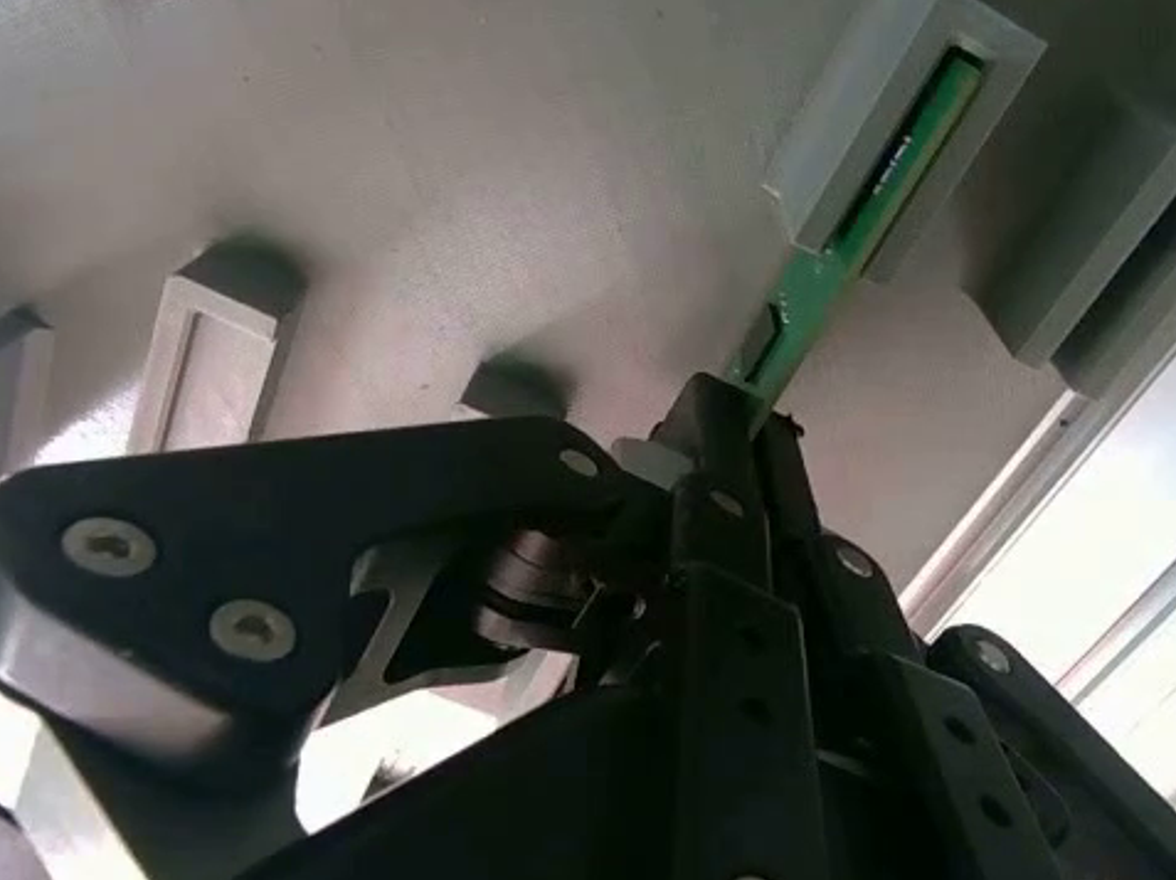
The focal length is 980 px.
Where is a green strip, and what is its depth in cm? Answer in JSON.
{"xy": [809, 284], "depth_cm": 14.6}
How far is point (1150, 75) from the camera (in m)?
0.137
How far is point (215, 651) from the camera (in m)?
0.072
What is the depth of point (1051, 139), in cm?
14.2
